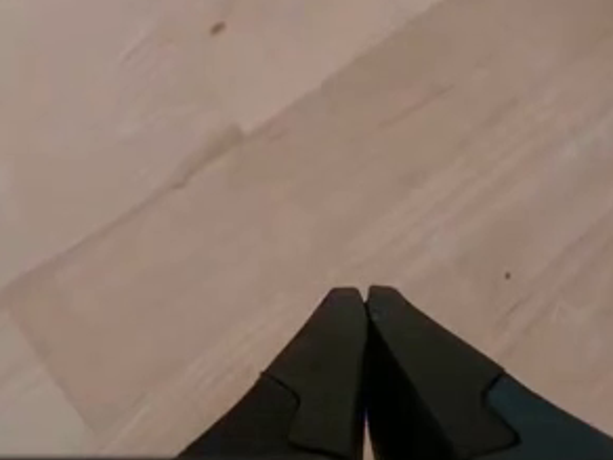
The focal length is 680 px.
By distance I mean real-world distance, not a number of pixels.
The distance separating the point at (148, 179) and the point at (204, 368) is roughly 2.4 in.
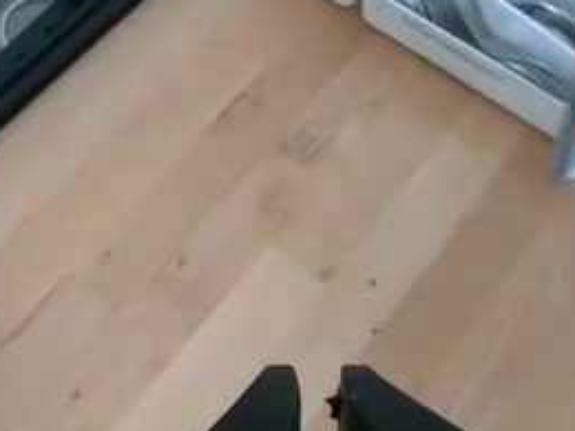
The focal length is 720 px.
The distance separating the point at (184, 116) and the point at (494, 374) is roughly 11.3 in.
